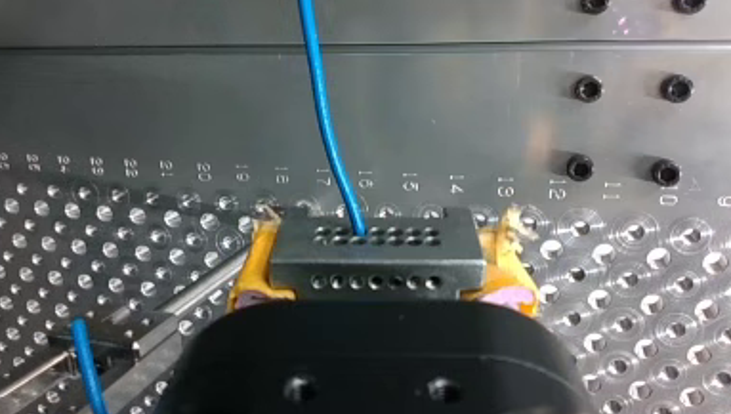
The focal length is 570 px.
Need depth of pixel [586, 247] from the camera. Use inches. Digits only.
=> 9.1
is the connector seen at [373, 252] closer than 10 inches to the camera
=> Yes.
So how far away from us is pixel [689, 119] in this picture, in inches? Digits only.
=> 8.1
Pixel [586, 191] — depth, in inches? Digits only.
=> 8.8
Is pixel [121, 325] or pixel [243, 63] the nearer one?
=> pixel [121, 325]
